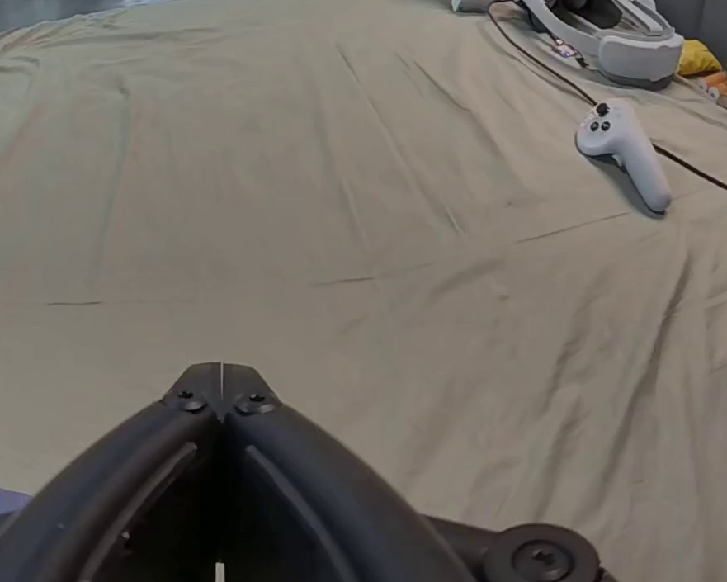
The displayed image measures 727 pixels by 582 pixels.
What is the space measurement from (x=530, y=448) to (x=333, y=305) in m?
0.156

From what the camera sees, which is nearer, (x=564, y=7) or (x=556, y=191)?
(x=556, y=191)

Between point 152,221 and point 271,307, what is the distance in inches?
5.29

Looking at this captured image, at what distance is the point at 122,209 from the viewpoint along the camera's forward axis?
1.179 feet

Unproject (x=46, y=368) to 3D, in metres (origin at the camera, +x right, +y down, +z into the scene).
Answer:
(-0.201, 0.063, 0.262)

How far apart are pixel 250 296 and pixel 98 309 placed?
0.109m

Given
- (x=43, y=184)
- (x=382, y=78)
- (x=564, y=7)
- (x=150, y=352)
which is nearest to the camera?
(x=150, y=352)

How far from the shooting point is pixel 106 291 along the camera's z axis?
0.305 meters

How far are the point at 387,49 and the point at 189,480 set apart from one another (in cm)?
61.1

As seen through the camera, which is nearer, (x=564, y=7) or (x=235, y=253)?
(x=235, y=253)

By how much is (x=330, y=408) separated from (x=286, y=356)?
4.4cm

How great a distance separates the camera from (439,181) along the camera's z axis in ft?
1.323

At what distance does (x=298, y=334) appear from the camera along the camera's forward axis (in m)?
0.302

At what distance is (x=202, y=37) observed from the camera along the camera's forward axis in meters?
0.603

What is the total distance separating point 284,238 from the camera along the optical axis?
0.354 meters

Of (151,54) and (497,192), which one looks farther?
(151,54)

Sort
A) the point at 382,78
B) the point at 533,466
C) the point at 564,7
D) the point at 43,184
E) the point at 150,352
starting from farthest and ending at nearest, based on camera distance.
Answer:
1. the point at 564,7
2. the point at 382,78
3. the point at 43,184
4. the point at 150,352
5. the point at 533,466

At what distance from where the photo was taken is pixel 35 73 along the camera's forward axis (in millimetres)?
537

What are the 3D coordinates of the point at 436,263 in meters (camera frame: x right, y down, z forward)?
(0.054, -0.018, 0.346)

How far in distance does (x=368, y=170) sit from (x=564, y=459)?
0.280 metres

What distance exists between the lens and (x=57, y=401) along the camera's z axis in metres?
0.250

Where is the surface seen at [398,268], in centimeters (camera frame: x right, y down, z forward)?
(2.5, -1.5, 34.2)

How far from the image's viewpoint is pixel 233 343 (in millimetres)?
294
